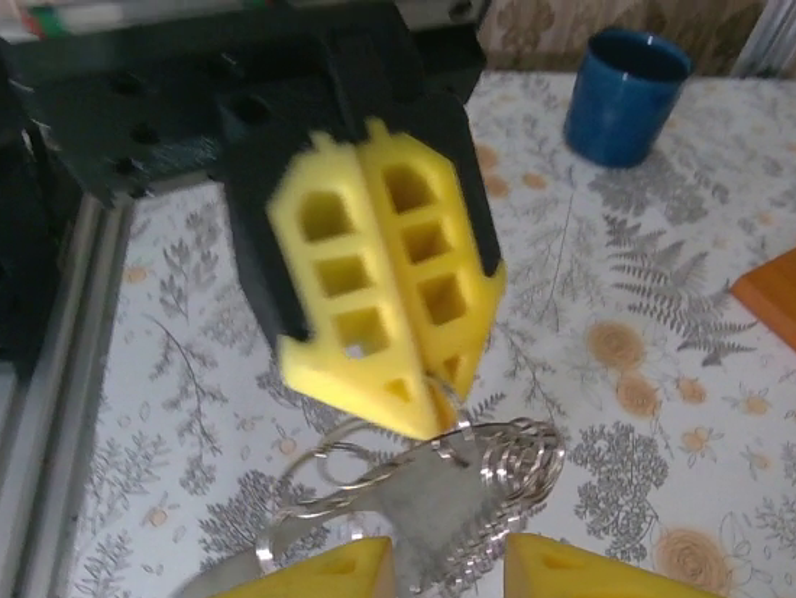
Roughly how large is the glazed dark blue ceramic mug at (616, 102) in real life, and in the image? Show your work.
True size ≈ 11.7 cm
Edge pixels: (589, 158), (651, 33)
Size in the image = sqrt((651 - 589)^2 + (158 - 33)^2) = 140 px
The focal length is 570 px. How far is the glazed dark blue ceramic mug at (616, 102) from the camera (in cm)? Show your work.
Depth = focal length * true size / size in the image = 570 * 11.7 / 140 = 47.6 cm
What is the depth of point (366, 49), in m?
0.109
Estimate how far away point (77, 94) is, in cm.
9.4
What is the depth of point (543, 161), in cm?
50.5
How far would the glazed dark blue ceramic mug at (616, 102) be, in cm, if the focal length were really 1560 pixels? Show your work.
Depth = focal length * true size / size in the image = 1560 * 11.7 / 140 = 130.4 cm
